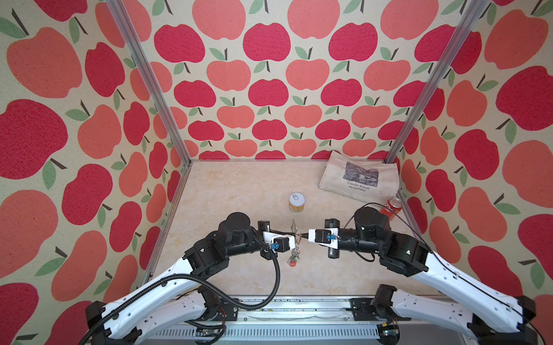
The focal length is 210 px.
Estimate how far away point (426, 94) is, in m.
0.933
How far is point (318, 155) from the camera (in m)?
1.267
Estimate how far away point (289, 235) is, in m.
0.530
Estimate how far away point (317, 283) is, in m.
0.811
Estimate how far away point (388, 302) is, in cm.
63.3
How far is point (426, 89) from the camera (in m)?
0.926
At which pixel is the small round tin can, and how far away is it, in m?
(297, 201), 0.994 m
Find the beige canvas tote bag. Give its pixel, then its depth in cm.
(373, 182), 102.1 cm
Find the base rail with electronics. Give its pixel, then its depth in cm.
(237, 320), 74.9 cm
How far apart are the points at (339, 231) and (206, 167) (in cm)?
90.1
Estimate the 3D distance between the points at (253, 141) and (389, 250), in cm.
89.1
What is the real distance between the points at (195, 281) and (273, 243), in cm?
18.5
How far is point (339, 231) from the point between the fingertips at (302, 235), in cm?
11.3
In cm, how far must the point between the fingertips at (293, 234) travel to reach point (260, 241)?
11.9
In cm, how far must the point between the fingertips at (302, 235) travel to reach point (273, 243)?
13.6
